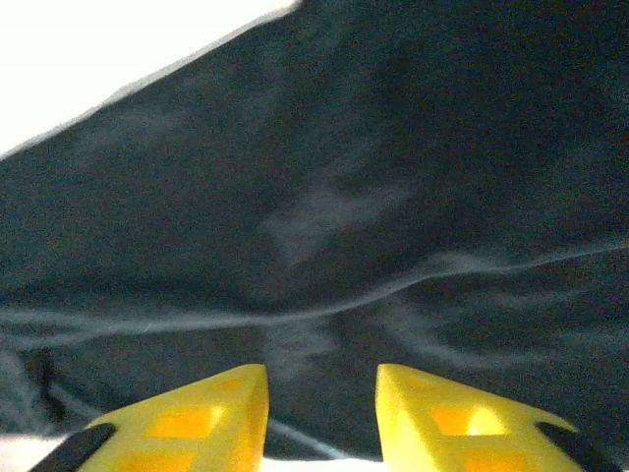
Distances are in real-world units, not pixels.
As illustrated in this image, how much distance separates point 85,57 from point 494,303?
0.236m

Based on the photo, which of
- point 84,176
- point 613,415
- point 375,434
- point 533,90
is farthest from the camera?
point 84,176

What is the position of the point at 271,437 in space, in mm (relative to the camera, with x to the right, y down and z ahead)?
(-26, 115, 222)

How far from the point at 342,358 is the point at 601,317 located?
0.108m

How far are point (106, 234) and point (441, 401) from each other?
214 millimetres

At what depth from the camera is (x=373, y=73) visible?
5.79 inches

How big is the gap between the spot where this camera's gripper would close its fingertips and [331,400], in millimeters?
116

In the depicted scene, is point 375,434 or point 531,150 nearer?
point 531,150

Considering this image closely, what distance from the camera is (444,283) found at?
0.525 ft

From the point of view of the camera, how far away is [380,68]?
146 mm

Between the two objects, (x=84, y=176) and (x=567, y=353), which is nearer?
(x=567, y=353)

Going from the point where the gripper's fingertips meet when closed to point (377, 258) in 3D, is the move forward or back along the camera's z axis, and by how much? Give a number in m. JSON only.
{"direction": "forward", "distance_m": 0.072}

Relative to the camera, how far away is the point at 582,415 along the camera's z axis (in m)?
0.154

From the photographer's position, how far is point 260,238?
0.615 ft

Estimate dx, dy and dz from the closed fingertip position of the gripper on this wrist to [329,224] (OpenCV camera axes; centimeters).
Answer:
(0.5, -4.1, 7.6)

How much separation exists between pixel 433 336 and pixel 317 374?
0.063 m

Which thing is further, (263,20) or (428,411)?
(263,20)

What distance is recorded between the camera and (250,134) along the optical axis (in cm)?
17.3

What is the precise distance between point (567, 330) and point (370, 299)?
0.078 m

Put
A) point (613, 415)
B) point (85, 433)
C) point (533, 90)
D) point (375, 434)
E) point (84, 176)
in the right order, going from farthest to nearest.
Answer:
1. point (84, 176)
2. point (375, 434)
3. point (613, 415)
4. point (533, 90)
5. point (85, 433)

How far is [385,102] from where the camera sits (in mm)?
148

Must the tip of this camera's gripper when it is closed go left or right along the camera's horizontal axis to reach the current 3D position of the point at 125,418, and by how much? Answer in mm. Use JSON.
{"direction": "left", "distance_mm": 34}

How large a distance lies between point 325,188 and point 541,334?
4.14 inches

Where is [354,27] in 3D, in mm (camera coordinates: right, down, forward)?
(15, -81, 146)

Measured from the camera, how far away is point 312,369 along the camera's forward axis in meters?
0.197

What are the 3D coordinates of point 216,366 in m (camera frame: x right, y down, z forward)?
(-0.058, 0.073, 0.223)

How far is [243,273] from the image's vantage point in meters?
0.194
